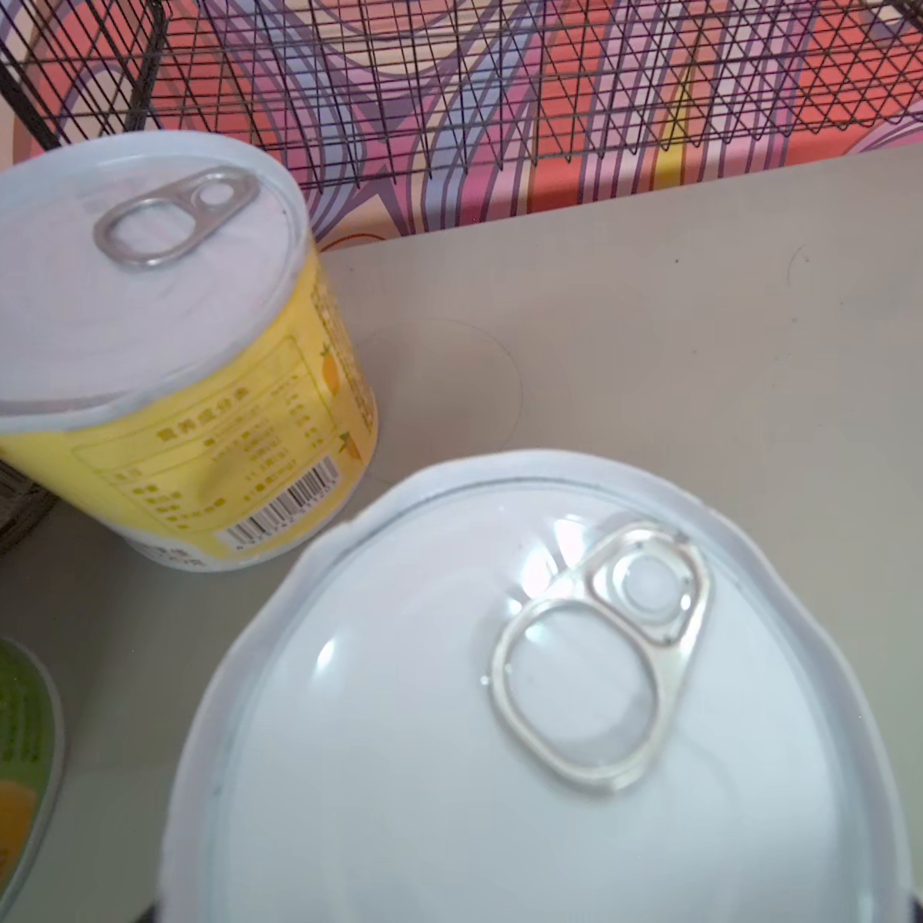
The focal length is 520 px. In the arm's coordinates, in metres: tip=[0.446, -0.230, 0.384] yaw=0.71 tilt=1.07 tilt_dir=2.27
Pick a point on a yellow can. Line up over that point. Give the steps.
Yellow can: pixel (105, 315)
Spot straight below the gripper: (517, 764)
Gap right in the picture: about -0.075 m
Gap up in the picture: about 0.060 m
Picture right, in the arm's axes = (cos(yaw), sin(yaw)) = (cos(0.71), sin(0.71)) = (0.758, 0.652)
Picture up, in the arm's axes = (-sin(yaw), cos(yaw)) = (-0.652, 0.758)
Move = gap right * picture right + gap up * picture up = -0.075 * (0.758, 0.652) + 0.060 * (-0.652, 0.758) = (-0.096, -0.003) m
New position = tip + move = (0.446, -0.230) + (-0.096, -0.003) = (0.350, -0.233) m
Length of the move = sqrt((-0.096)^2 + (-0.003)^2) = 0.096 m
Lined up before the move (within 0.02 m)? 0.096 >= 0.02, so no
